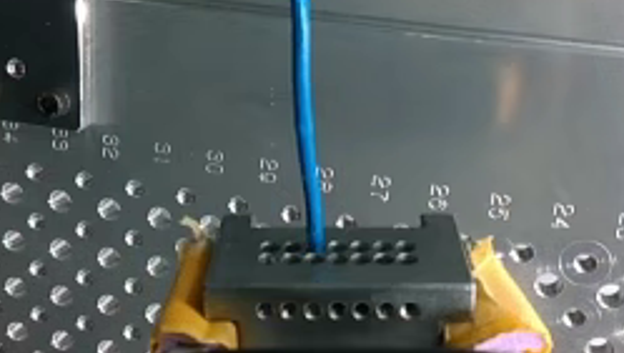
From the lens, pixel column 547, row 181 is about 243mm away.
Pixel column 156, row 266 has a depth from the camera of 289mm.
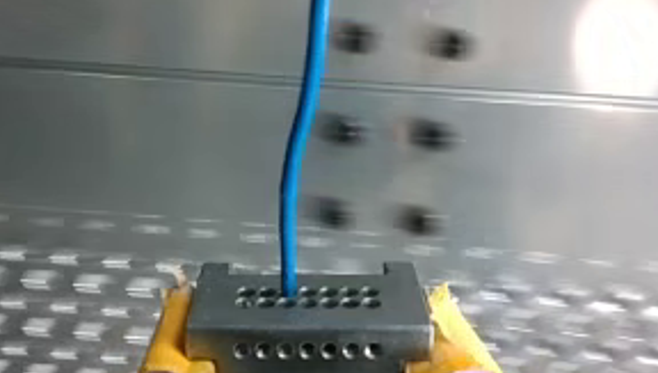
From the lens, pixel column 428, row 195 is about 239mm away.
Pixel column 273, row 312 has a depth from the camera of 115mm.
